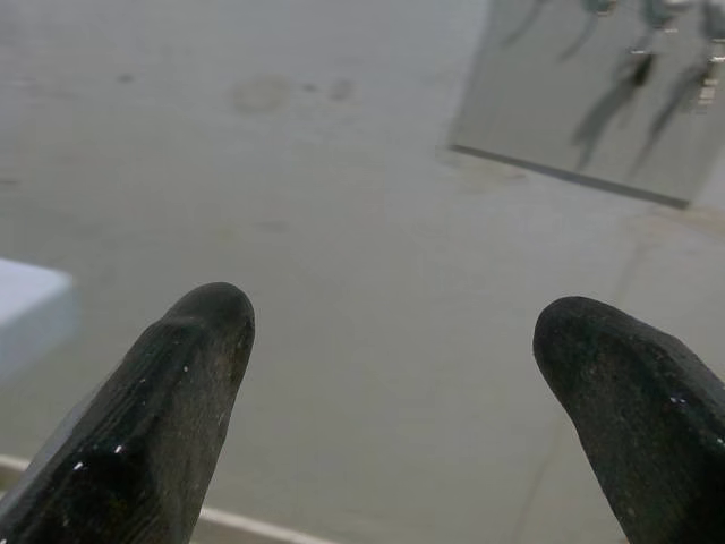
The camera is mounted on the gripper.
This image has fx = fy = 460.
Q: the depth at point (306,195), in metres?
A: 0.595 metres
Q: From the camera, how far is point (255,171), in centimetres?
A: 59.1 centimetres
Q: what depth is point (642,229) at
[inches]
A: 22.3 inches
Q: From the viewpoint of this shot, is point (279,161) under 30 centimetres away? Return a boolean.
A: False
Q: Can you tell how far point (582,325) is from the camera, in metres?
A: 0.089 metres
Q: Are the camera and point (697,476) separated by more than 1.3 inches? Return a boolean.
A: True
